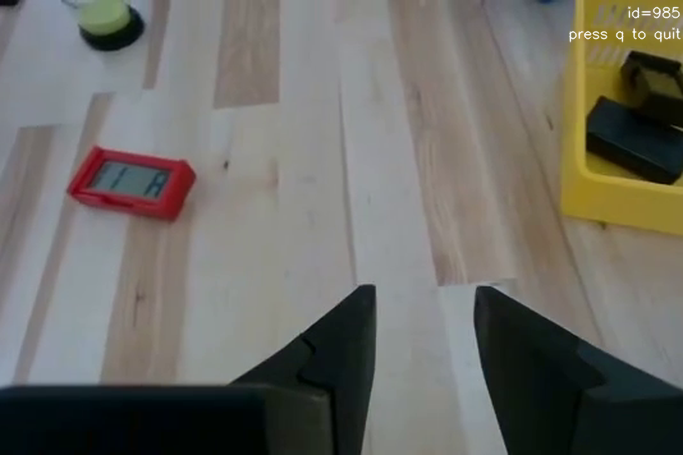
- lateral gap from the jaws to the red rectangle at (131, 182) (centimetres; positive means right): -16.5
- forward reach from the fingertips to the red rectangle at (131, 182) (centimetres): 14.8
